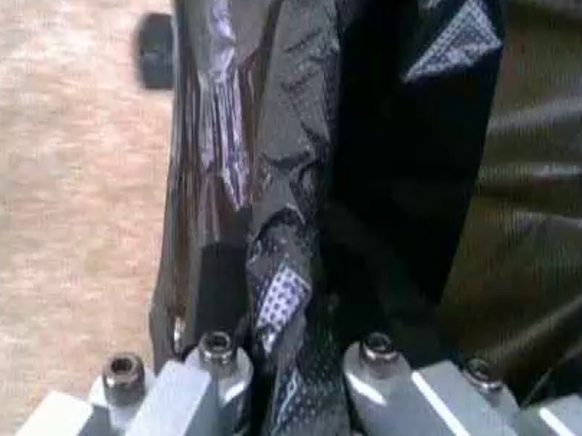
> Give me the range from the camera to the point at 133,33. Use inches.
15.7 inches
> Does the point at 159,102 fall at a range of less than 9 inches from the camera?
no
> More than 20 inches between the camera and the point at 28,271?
no
